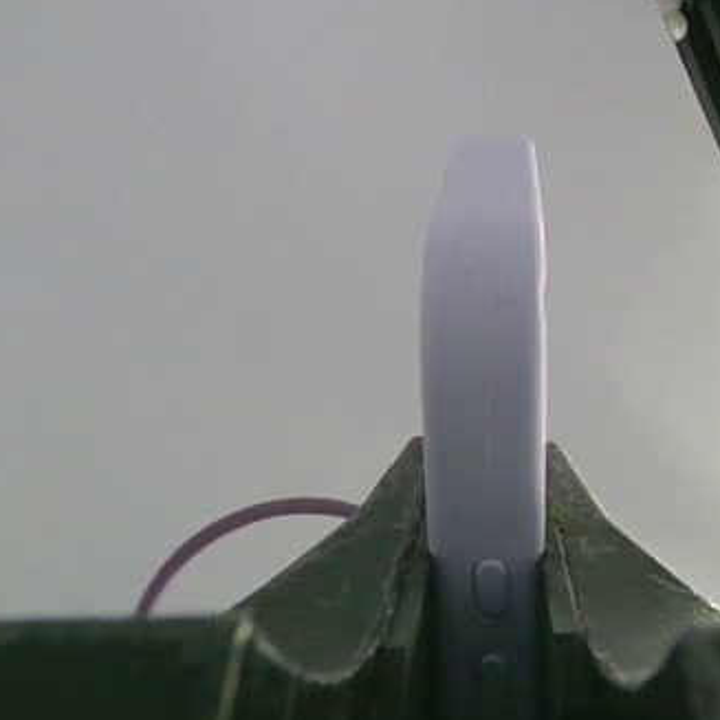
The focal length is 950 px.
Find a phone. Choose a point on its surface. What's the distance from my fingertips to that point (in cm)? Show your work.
Where the fingertips would meet: pixel (490, 457), depth ≈ 14.9 cm
Phone: pixel (483, 263), depth ≈ 9.3 cm
Ahead = object depth - fingertip depth = 9.3 - 14.9 = -5.6 cm
Right of the fingertips ≈ 0.0 cm
Down from the fingertips ≈ -2.6 cm
Total distance = √(ahead² + right² + down²) = √((-5.6)² + 0.0² + (-2.6)²) = 6.2 cm
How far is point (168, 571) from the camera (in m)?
0.776
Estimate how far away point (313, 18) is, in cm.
84.1
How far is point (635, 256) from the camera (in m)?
0.930
